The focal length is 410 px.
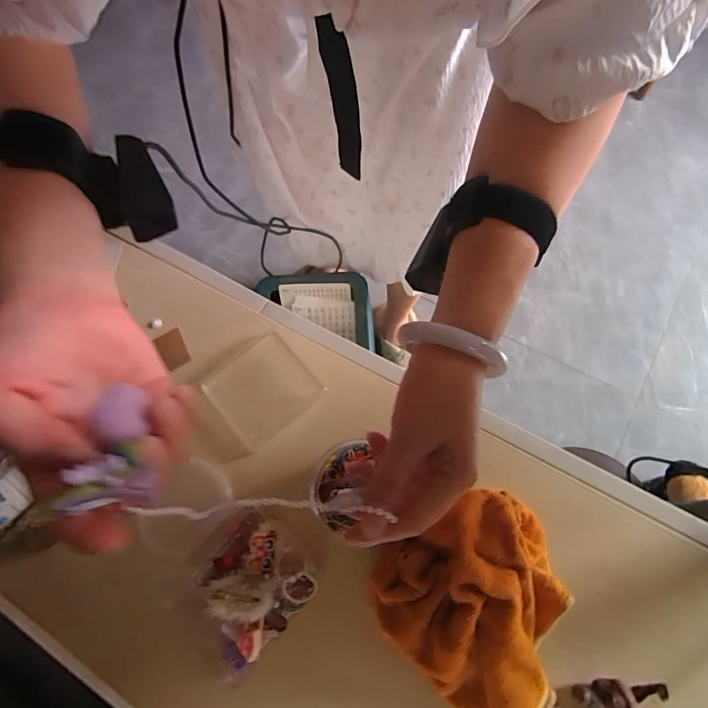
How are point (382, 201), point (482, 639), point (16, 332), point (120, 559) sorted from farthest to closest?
point (382, 201)
point (120, 559)
point (482, 639)
point (16, 332)

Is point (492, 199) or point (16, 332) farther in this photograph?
point (492, 199)

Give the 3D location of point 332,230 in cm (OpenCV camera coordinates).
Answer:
(-3.5, -21.3, 71.7)

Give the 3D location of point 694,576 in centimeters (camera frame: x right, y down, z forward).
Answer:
(28.5, 18.6, 32.8)

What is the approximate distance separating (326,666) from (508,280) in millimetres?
410

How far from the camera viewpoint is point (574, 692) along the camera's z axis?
30.5 cm

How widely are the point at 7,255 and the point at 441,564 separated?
13.54 inches

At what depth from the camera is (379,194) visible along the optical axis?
63.2 centimetres

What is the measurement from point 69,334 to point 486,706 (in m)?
0.376

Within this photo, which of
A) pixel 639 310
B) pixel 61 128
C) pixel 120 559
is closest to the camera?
pixel 61 128

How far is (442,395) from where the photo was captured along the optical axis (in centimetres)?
22.8

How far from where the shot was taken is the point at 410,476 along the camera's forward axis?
0.227m

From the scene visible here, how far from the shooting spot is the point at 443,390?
0.228m

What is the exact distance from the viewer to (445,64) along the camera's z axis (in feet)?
1.330

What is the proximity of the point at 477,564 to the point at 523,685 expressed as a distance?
3.60 inches

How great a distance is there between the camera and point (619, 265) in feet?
3.492

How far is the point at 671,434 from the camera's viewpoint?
0.893m

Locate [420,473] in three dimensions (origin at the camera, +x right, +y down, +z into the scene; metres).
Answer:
(0.038, 0.066, 0.227)

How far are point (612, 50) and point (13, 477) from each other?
0.490m

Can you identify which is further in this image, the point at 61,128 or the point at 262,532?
the point at 262,532

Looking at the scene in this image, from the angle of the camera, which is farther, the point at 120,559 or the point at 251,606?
the point at 120,559

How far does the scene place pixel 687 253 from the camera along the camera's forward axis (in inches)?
40.87

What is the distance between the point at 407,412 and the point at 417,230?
431mm
